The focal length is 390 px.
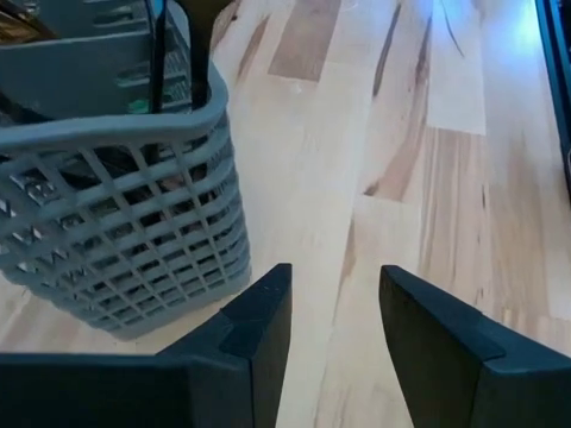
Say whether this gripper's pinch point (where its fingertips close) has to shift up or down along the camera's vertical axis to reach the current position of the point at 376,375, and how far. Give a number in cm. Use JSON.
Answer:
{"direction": "down", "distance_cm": 6.5}

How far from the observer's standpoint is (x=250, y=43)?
355mm

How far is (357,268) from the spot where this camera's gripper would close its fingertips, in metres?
0.130

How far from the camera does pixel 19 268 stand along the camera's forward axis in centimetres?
13.8

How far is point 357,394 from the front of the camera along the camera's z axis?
0.197 metres

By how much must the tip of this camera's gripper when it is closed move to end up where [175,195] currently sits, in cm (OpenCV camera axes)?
(-5.2, -2.7, 3.1)

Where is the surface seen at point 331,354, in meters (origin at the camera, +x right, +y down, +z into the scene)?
(0.025, 0.077, 0.208)

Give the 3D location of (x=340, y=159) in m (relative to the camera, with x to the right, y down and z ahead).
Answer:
(0.040, -0.039, 0.280)

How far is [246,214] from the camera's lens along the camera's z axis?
25.6 centimetres

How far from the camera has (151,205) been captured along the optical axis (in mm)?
139

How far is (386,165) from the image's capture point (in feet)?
0.909

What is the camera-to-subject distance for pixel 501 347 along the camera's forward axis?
0.200ft

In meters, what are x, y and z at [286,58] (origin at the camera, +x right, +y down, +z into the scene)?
(0.001, -0.138, 0.343)

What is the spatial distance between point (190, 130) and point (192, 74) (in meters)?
0.025

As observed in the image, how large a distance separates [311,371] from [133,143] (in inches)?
5.88

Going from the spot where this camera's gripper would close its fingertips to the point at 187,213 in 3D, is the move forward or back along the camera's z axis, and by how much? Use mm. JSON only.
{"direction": "forward", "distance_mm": 41}

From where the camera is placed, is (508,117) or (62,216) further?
(508,117)

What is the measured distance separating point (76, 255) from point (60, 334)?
104 mm

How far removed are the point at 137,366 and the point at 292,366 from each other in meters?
0.184

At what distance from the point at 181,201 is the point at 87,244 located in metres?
0.038

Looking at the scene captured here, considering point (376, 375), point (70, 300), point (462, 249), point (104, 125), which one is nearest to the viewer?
point (104, 125)

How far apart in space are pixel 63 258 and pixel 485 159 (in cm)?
27.3

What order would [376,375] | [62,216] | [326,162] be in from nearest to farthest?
1. [62,216]
2. [376,375]
3. [326,162]

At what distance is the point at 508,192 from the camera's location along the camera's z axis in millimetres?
264

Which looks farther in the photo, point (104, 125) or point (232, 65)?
point (232, 65)

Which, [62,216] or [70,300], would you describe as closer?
[62,216]

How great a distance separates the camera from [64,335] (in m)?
0.214
